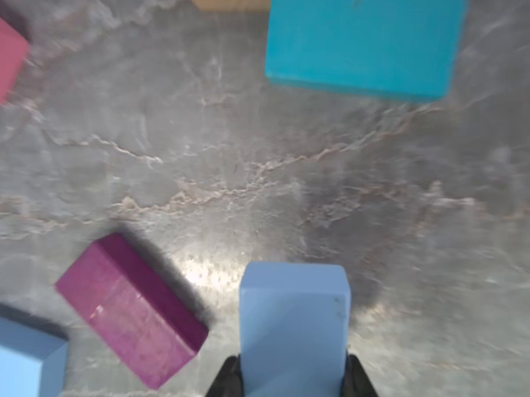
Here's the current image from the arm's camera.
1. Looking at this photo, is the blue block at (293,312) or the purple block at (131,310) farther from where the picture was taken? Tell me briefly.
The purple block.
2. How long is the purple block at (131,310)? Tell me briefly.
close to 5.8 cm
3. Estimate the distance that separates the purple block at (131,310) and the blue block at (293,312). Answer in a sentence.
That's roughly 7.8 cm.
